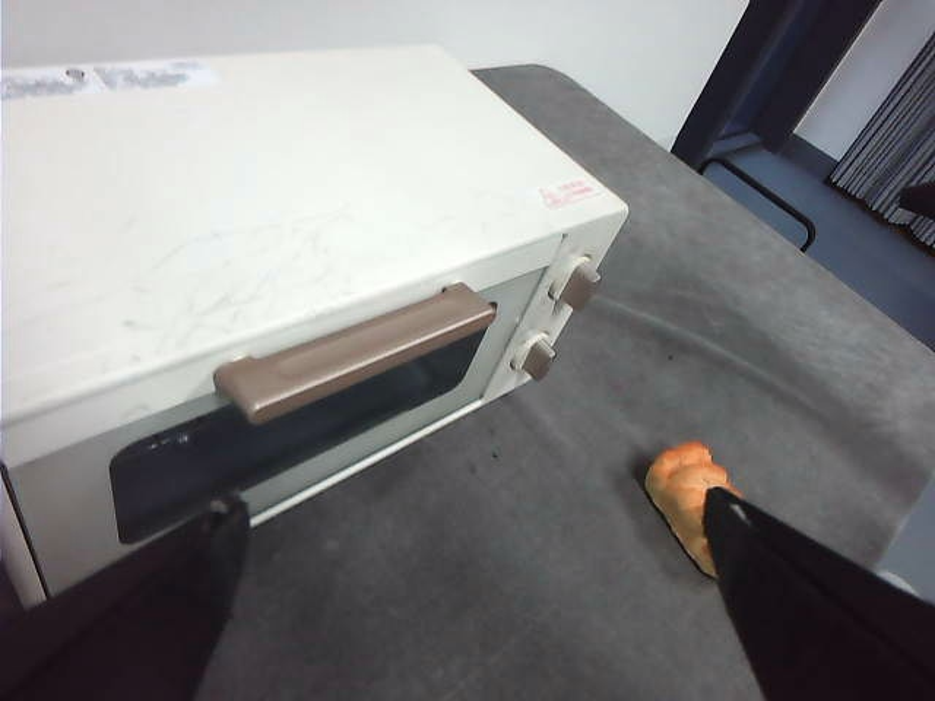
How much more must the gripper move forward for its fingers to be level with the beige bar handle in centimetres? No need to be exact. Estimated 16 cm.
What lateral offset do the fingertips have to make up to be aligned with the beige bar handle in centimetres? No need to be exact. Should be 5 cm left.
